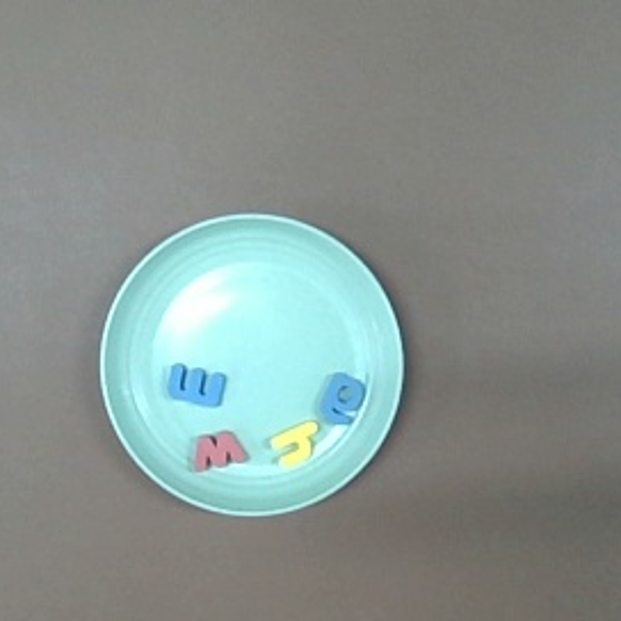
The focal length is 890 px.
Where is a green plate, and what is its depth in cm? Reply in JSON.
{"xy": [249, 261], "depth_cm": 58.9}
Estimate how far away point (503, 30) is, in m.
0.569
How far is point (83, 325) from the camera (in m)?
0.607
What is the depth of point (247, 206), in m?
0.591
